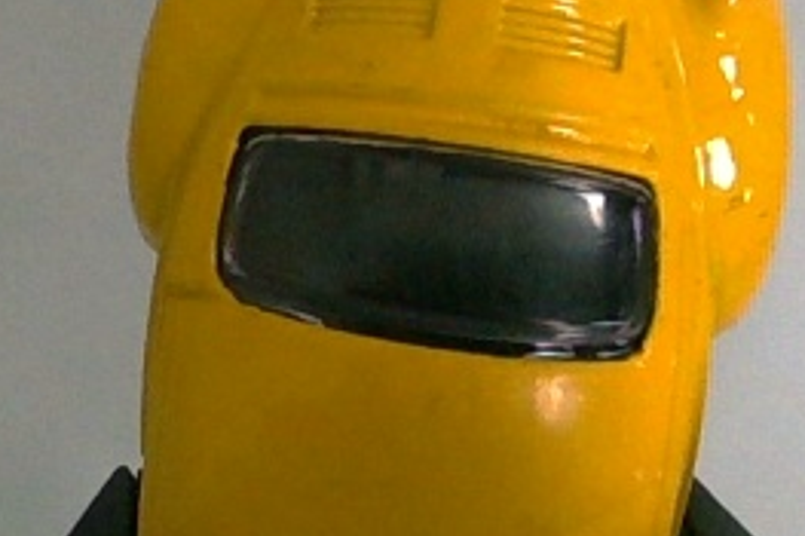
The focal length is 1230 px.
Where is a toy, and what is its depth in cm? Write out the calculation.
Pixel: (460, 127)
Edges: (155, 299), (703, 381)
Size in pixels = sqrt((703 - 155)^2 + (381 - 299)^2) = 554 px
Actual size: about 3.5 cm
Depth = focal length * actual size / size in pixels = 1230 * 3.5 / 554 = 7.8 cm
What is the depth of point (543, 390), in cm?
7.1
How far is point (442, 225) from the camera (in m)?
0.073
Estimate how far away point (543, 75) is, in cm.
7.5
